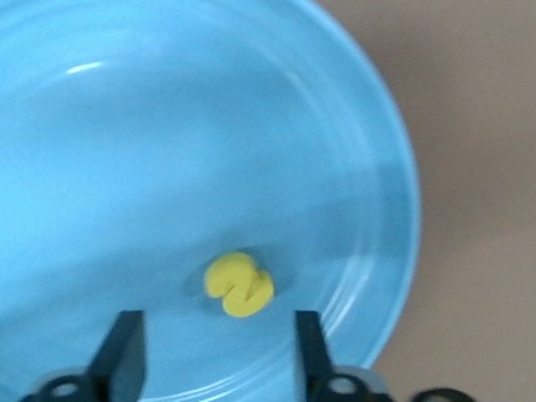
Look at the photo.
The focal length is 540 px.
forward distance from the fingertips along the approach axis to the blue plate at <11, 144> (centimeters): 2.1
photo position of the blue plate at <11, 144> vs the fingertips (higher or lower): higher
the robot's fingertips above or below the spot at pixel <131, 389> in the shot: above
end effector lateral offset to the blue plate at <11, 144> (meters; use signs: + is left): +0.070
